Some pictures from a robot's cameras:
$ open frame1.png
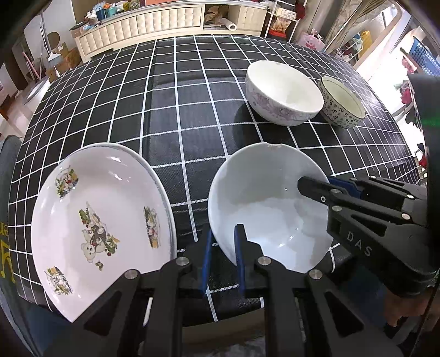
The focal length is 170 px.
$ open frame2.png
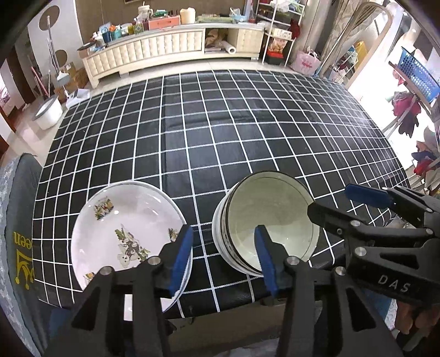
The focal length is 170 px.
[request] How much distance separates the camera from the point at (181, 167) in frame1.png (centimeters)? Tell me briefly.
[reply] Close to 17.4 cm.
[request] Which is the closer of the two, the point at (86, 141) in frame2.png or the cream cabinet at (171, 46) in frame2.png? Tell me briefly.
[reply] The point at (86, 141) in frame2.png sits closer.
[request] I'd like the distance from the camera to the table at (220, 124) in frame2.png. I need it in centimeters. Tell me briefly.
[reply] 31.5 cm from the camera.
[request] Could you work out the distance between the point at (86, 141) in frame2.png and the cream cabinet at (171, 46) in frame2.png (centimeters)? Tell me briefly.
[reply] About 132.4 cm, straight-line.
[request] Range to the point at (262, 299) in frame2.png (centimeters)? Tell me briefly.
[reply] That's 18.9 cm.
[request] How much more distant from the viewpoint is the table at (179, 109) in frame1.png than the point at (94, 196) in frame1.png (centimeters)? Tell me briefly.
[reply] It's 7.3 cm deeper.
